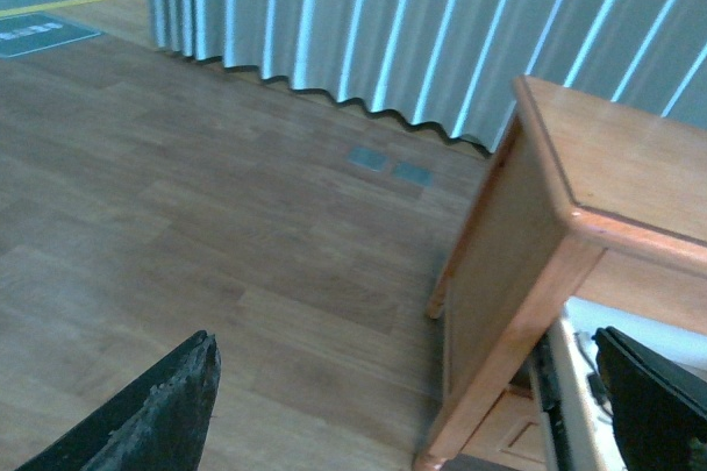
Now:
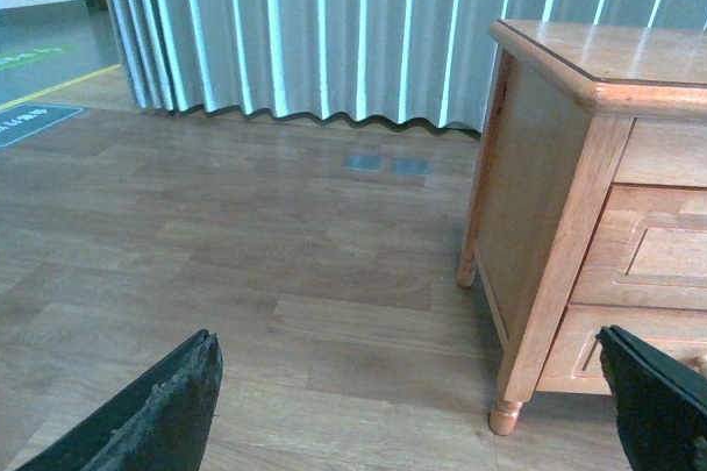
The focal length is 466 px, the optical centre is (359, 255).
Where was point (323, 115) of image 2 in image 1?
[339, 98]
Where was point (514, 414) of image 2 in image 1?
[437, 466]
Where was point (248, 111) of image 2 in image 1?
[265, 75]
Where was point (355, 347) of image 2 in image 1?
[307, 356]
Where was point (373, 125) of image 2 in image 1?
[387, 118]
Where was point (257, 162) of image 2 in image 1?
[261, 134]
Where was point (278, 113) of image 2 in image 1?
[295, 85]
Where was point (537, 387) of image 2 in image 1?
[463, 451]
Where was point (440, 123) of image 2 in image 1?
[453, 133]
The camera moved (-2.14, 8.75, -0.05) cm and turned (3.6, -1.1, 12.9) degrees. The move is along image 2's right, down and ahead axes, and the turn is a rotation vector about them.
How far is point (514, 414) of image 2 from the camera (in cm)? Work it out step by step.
Same point in image 1: (437, 466)
Lens distortion: small
Without the rotation = (437, 466) rotated by (-3.6, 1.1, -12.9) degrees = (499, 478)
Disparity in y = 478 - 414 = 64 px
Pixels from centre = 478 - 255 = 223 px
Depth = (focal length * move down - pixels from centre * move ahead) / disparity = (466 * 8.75 - 223 * (-0.05)) / 64 = (4077.5 - (-11.15)) / 64 = 4088.65 / 64 = 63.9 cm
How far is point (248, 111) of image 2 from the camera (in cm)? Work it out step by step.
Same point in image 1: (265, 75)
Lens distortion: small
Without the rotation = (265, 75) rotated by (-3.6, 1.1, -12.9) degrees = (242, 132)
Disparity in y = 132 - 111 = 21 px
Pixels from centre = 132 - 255 = -123 px
Depth = (focal length * move down - pixels from centre * move ahead) / disparity = (466 * 8.75 - (-123) * (-0.05)) / 21 = (4077.5 - 6.15) / 21 = 4071.35 / 21 = 193.9 cm
